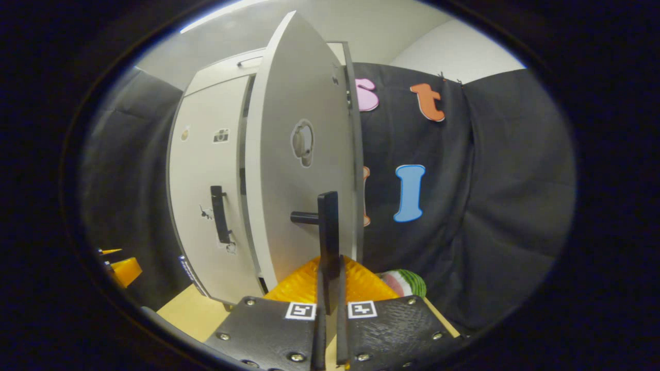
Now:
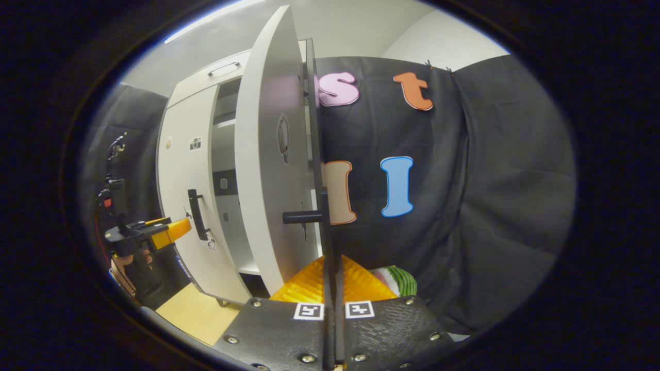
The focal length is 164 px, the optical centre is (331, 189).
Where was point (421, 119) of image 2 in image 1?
[433, 130]
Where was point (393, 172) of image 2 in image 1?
[407, 180]
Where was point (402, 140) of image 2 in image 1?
[416, 149]
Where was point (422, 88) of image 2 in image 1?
[435, 100]
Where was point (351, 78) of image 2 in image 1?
[371, 85]
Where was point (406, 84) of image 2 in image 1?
[421, 95]
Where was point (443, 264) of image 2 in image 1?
[445, 268]
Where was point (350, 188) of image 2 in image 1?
[367, 193]
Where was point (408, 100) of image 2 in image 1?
[423, 110]
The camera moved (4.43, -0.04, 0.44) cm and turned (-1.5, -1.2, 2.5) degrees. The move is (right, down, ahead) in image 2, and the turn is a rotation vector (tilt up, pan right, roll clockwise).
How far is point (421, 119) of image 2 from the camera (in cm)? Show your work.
Same point in image 1: (433, 130)
Lens distortion: too large to triangulate
Depth by eye ≈ 32.0 cm
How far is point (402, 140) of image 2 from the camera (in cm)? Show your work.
Same point in image 1: (416, 149)
Lens distortion: too large to triangulate
Depth by eye ≈ 33.1 cm
